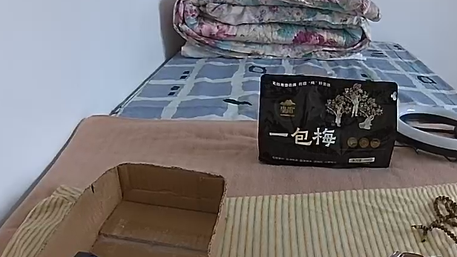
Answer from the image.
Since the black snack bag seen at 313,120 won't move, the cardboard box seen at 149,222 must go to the right in the image to meet it.
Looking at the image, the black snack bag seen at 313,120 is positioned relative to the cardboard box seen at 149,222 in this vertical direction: up.
